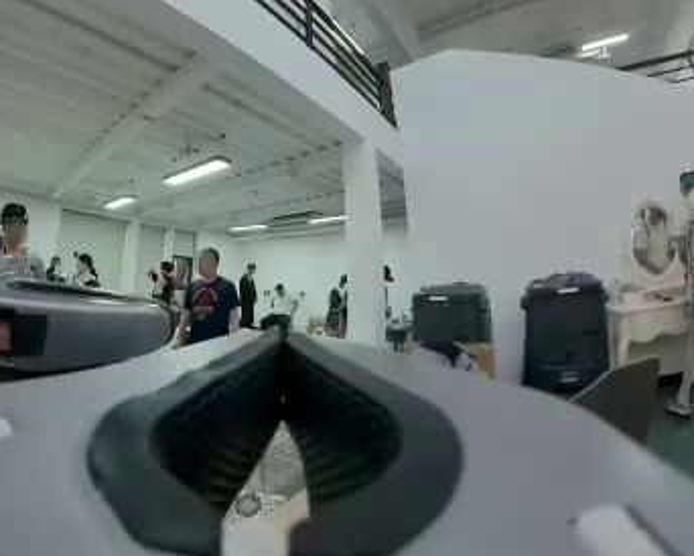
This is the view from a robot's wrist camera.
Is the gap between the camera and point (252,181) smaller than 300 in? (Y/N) Y
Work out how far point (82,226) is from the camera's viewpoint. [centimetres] ~417.3 cm
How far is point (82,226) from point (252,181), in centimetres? ~353.8 cm
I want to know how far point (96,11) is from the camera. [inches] ~33.6 in
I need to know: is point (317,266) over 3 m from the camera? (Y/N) Y
